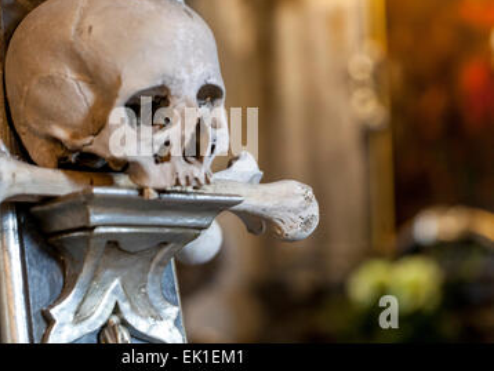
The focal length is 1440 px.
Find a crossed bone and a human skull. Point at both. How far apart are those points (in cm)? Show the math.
Crossed bone: pixel (29, 182), depth ≈ 113.6 cm
Human skull: pixel (116, 79), depth ≈ 115.3 cm
Gap across the image ≈ 10.7 cm
Depth gap = 115.3 - 113.6 = 1.7 cm
Total distance = √(gap across the image² + depth gap²) = √(10.7² + 1.7²) = 10.8 cm
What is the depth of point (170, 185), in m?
1.164
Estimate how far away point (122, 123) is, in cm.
114.8
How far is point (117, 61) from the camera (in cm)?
115.3
